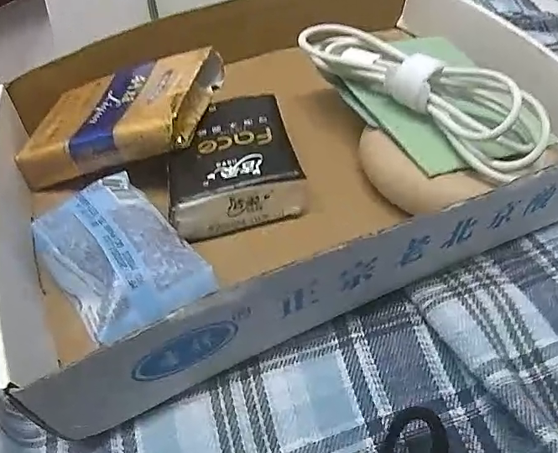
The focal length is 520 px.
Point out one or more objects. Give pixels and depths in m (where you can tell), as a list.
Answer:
- shallow cardboard box (300, 299): 0.144 m
- plaid cloth (518, 350): 0.144 m
- white cable (435, 90)

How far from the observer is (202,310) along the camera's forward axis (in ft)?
0.415

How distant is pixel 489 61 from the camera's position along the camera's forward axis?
0.251 meters

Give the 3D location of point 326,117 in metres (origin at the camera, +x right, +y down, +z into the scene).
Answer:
(0.020, -0.052, 0.242)

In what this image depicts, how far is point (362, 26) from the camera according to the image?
0.302 meters

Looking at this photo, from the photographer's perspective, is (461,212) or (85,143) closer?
(461,212)

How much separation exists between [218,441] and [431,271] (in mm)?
90

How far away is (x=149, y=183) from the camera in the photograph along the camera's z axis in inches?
8.42

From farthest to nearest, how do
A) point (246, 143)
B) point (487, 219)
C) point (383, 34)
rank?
point (383, 34), point (246, 143), point (487, 219)

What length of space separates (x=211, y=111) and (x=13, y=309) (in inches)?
4.46

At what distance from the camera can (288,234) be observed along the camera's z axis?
0.191m

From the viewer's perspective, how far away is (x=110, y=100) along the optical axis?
22.0 centimetres

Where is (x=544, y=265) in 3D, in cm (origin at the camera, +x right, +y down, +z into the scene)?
(9.8, 1.2, 17.6)

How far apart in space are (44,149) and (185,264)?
107mm

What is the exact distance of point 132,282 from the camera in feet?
0.482

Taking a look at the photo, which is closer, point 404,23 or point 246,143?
point 246,143

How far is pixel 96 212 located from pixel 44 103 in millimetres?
122

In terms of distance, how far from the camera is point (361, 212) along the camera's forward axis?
195 millimetres
